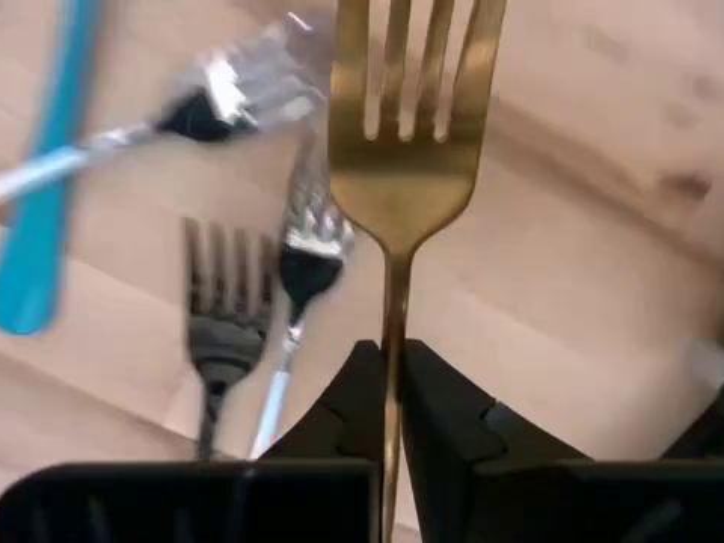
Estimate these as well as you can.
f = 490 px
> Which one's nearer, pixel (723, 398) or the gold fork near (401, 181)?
the gold fork near (401, 181)
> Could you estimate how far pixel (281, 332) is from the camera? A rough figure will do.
15 centimetres
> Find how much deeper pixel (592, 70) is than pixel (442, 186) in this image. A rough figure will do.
4 centimetres
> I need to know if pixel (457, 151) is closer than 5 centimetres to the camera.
no
